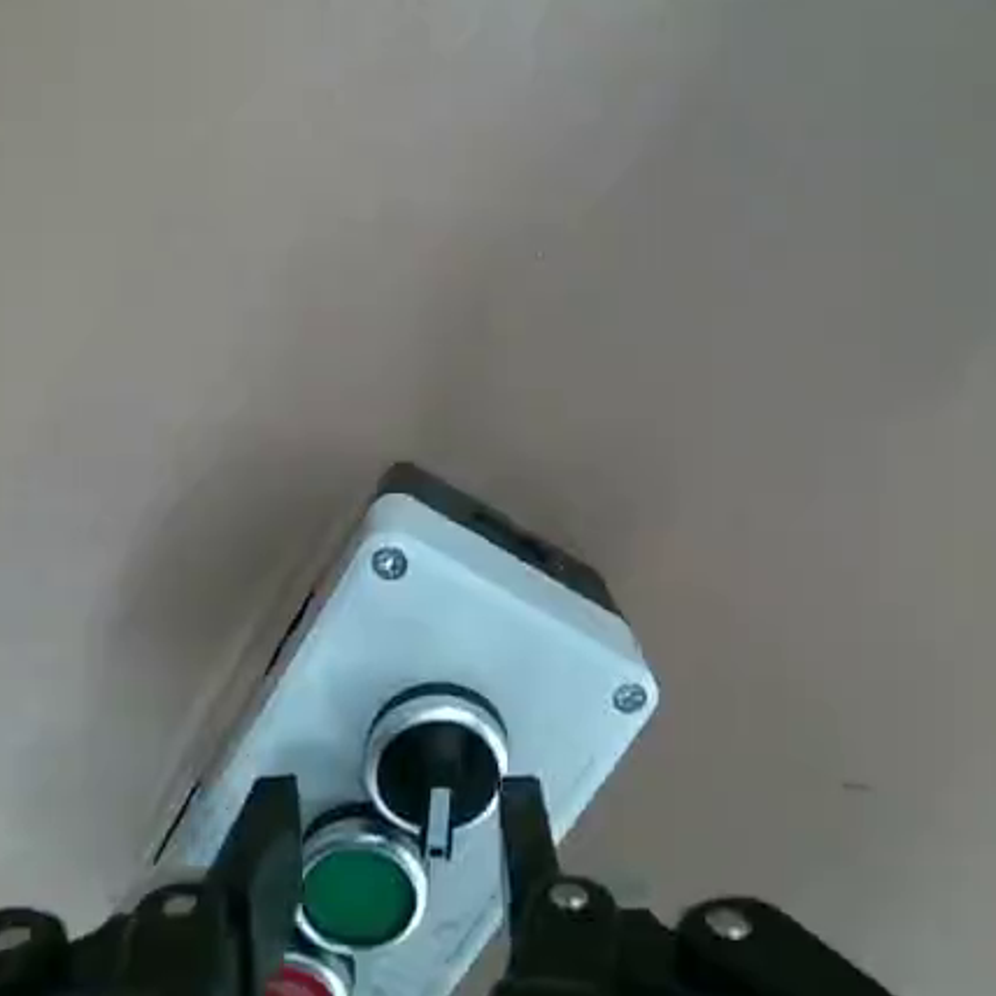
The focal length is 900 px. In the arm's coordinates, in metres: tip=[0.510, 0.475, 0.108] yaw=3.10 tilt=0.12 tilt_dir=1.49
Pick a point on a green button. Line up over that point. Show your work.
Green button: pixel (354, 890)
Spot straight below the gripper: (411, 755)
Offset right in the image ≈ -0.012 m
Offset up in the image ≈ -0.030 m
Image right, in the arm's axes = (cos(yaw), sin(yaw)) = (cos(3.10), sin(3.10)) = (-0.999, 0.042)
Image up, in the arm's axes = (-sin(yaw), cos(yaw)) = (-0.042, -0.999)
Move = offset right * image right + offset up * image up = -0.012 * (-0.999, 0.042) + (-0.030) * (-0.042, -0.999) = (0.013, 0.029) m
Target = tip + move = (0.510, 0.475) + (0.013, 0.029) = (0.523, 0.504) m
Length of the move = sqrt(0.013^2 + 0.029^2) = 0.032 m
Already lined up (within 0.02 m)? 0.032 >= 0.02, so no
